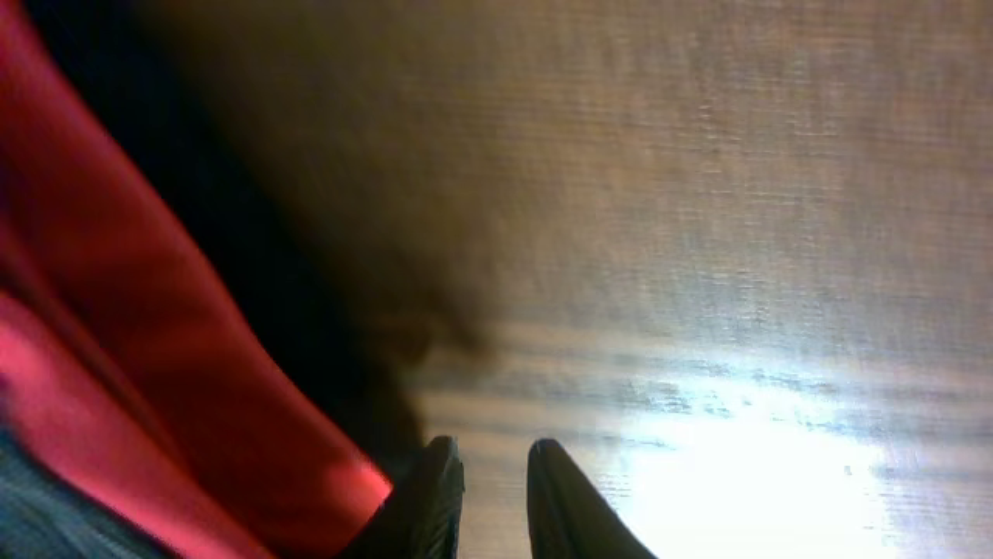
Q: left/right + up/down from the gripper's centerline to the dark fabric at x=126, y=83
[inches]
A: Left by 3.1 in, up by 2.5 in.
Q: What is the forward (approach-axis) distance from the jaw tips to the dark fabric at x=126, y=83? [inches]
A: Around 1.6 in.
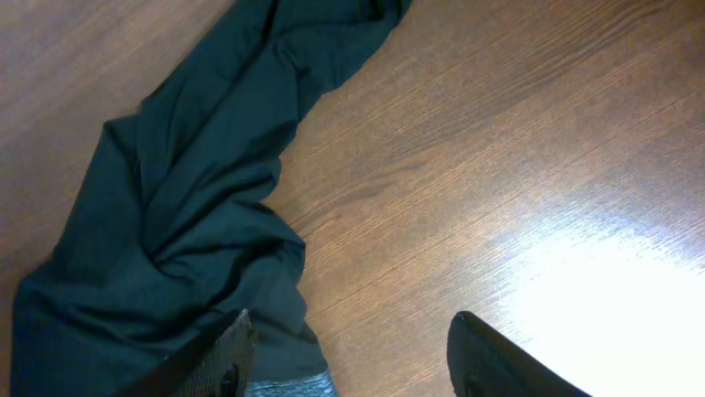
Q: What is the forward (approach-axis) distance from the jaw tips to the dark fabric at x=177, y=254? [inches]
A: Around 9.2 in.
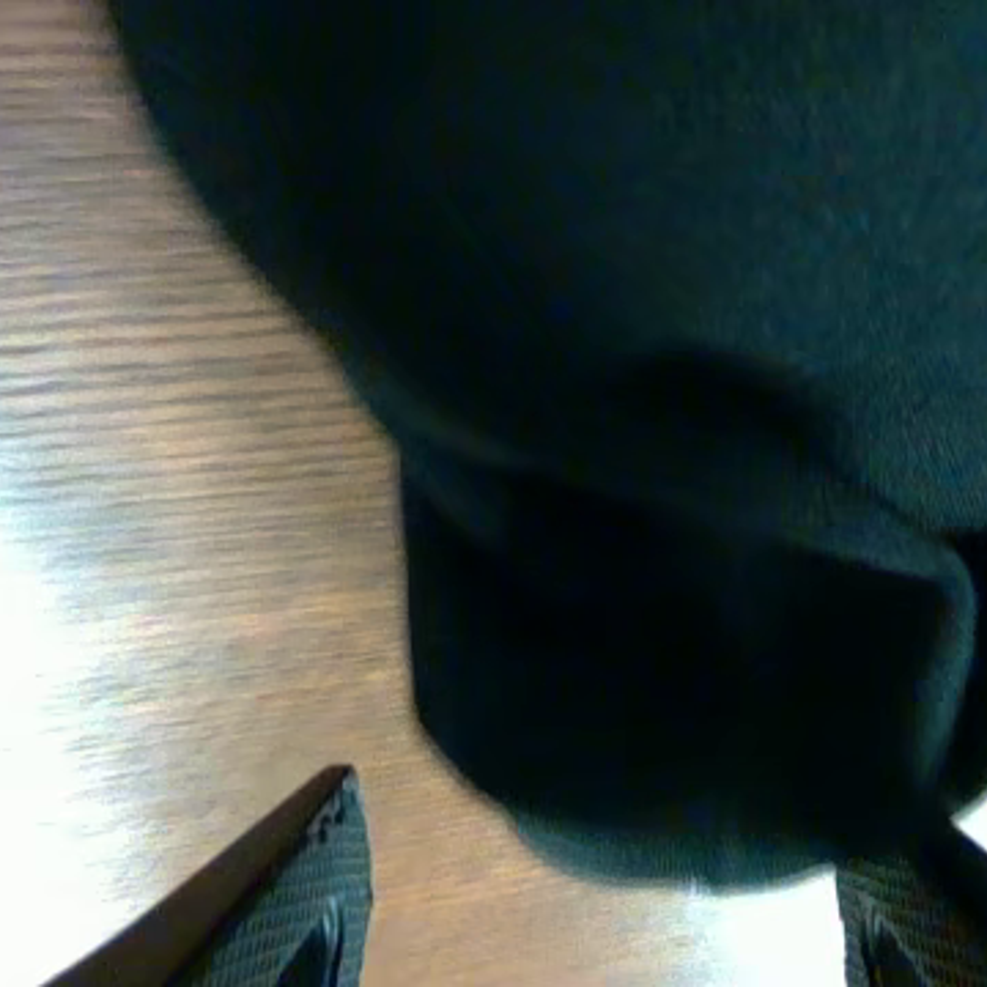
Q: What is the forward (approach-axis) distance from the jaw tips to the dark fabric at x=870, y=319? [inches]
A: Around 1.3 in.
